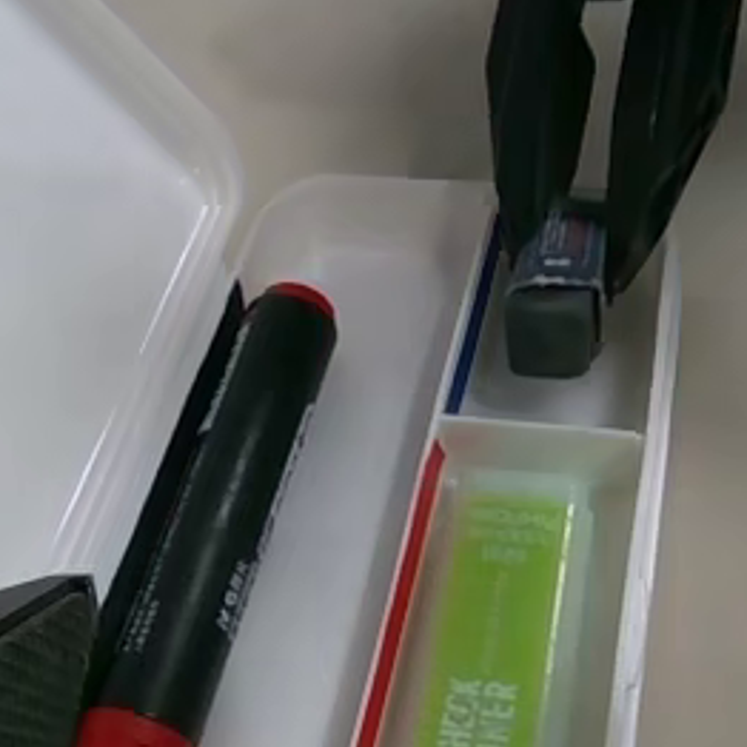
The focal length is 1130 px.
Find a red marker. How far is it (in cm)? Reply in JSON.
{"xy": [178, 617], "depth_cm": 16.1}
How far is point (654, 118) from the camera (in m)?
0.185
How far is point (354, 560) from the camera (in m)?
0.188
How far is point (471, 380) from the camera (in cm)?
20.9
